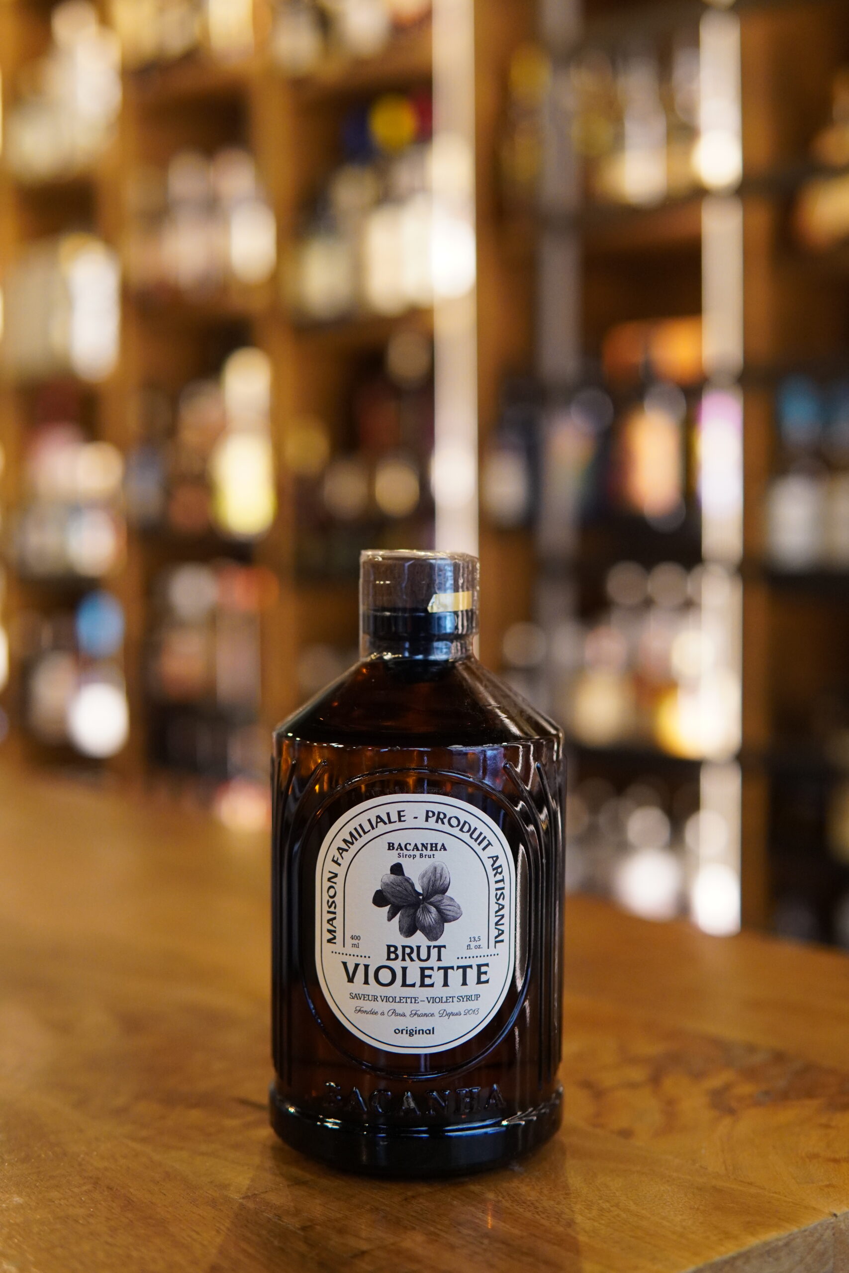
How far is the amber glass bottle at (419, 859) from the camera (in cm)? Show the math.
Edges: (423, 553), (415, 1174)
Actual size: about 16.7 cm
Apparent size = sqrt((423 - 415)^2 + (1174 - 553)^2) = 621 px
Focal length: about 1590 px
Depth = focal length * actual size / apparent size = 1590 * 16.7 / 621 = 42.8 cm
